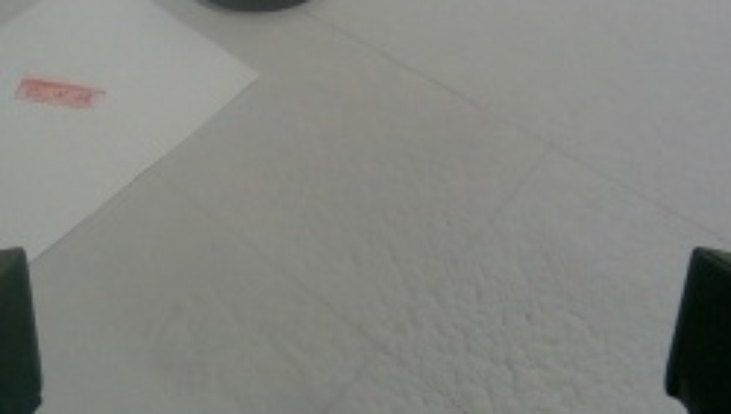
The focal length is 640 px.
estimated depth of pixel 248,16	25.4 centimetres
estimated depth of pixel 80,57	24.0 centimetres
estimated depth of pixel 600,189	21.1 centimetres
